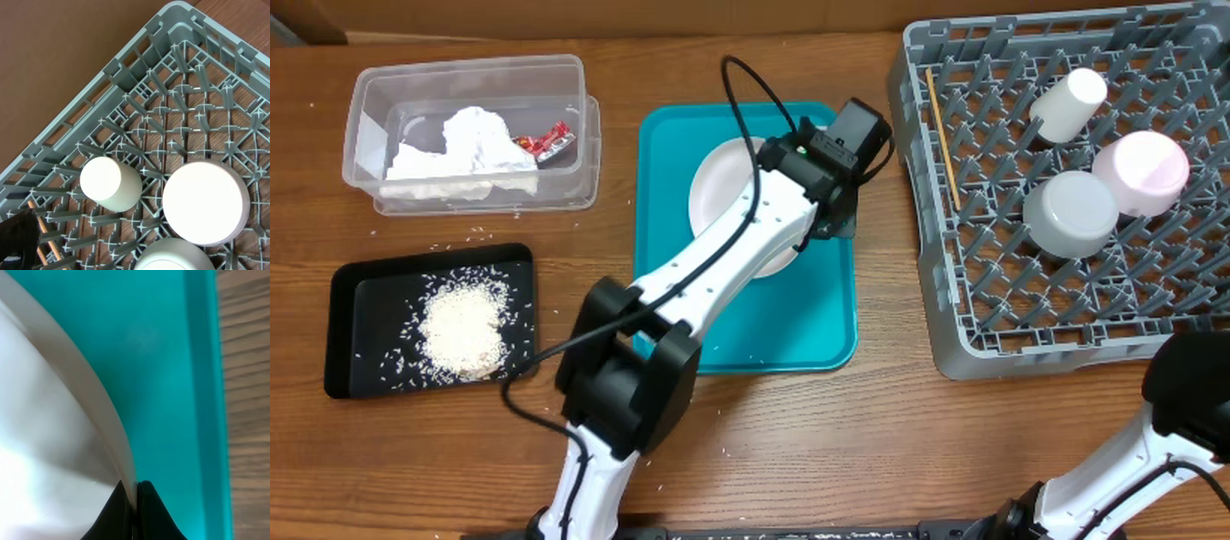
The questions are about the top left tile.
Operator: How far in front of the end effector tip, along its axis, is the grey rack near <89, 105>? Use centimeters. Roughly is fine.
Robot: Around 32 centimeters
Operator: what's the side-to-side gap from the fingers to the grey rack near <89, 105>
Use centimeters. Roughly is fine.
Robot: Left by 11 centimeters
